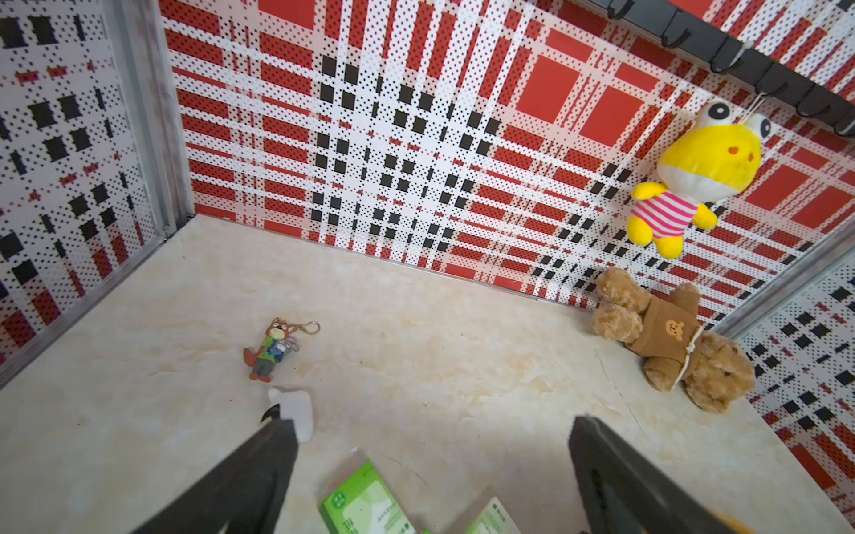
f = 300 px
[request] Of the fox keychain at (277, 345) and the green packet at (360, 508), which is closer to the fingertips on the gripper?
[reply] green packet
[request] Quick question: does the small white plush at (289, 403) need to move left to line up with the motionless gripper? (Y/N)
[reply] N
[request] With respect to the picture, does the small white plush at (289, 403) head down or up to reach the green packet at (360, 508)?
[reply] down
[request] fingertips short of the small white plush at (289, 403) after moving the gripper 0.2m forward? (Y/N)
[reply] N
